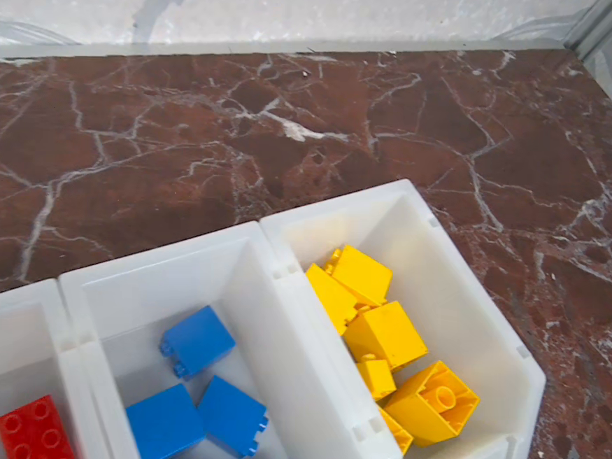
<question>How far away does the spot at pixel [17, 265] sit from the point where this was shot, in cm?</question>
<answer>28.9 centimeters</answer>
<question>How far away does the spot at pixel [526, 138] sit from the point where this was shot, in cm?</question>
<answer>58.5 centimeters</answer>
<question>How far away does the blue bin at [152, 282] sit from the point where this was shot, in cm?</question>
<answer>25.7 centimeters</answer>
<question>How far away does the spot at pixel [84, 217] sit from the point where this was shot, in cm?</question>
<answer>32.9 centimeters</answer>
